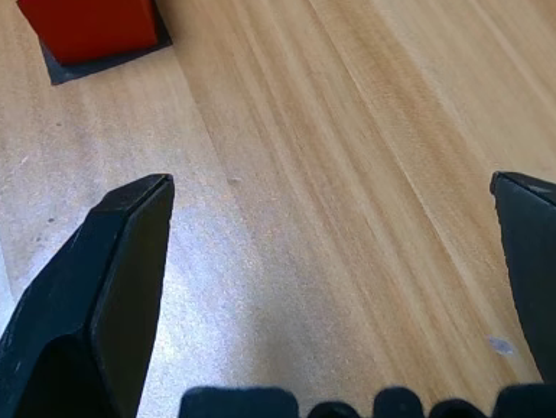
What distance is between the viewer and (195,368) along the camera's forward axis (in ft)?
0.590

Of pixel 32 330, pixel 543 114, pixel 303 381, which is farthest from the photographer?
pixel 543 114

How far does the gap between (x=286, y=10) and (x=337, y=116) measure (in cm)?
5.2

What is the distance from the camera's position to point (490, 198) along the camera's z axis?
195 mm

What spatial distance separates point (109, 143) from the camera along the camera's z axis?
20.7 centimetres

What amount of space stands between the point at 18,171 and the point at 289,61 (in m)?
0.108

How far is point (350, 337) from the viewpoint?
7.14 inches

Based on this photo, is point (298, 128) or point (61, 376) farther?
point (298, 128)

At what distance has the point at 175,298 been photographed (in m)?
0.187

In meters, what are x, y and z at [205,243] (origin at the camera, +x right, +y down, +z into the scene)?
(-0.024, 0.011, 0.193)

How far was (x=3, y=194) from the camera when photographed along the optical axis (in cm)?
20.1

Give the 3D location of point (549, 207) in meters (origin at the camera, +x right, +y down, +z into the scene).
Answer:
(0.048, 0.000, 0.100)

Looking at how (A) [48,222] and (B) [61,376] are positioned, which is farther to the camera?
(A) [48,222]

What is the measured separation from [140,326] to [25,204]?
12.0 centimetres

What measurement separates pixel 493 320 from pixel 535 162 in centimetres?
5.9

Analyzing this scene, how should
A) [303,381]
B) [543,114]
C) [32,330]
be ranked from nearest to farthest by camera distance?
[32,330] → [303,381] → [543,114]

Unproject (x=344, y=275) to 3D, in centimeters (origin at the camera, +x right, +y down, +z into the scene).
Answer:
(2.2, 2.1, 18.8)

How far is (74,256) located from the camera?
0.090 m

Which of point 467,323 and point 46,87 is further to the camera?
point 46,87

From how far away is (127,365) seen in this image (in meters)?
0.094

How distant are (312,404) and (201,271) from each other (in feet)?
0.178

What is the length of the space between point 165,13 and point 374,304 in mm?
140

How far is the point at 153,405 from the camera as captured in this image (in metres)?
0.176
